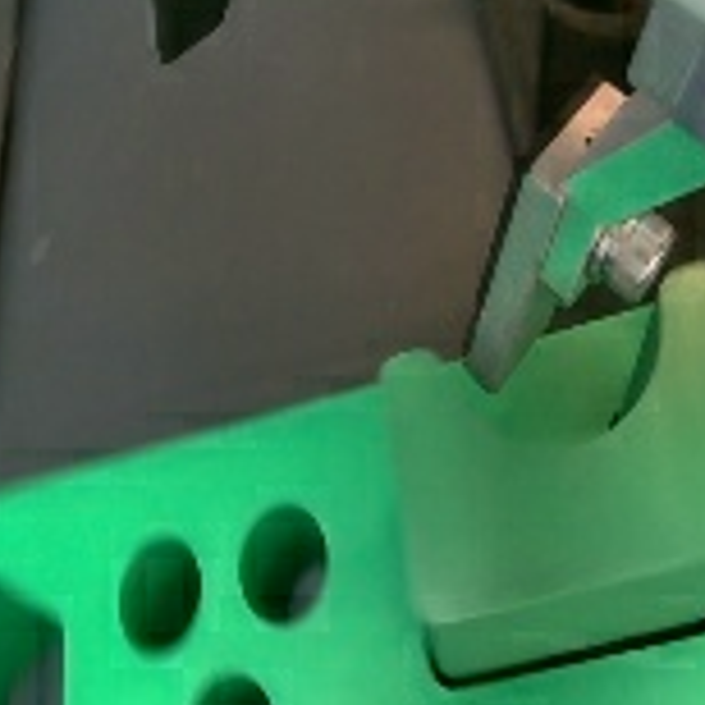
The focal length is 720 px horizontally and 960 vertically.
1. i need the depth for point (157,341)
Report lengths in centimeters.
25.8 cm or so.
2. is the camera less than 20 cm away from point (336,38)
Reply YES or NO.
NO
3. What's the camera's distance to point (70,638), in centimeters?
Roughly 17.6 cm from the viewpoint.
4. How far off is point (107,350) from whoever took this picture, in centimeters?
Point (107,350) sits about 26.0 cm away.
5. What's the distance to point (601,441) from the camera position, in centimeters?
Close to 12.0 cm.
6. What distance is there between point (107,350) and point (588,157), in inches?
Close to 7.9 in.
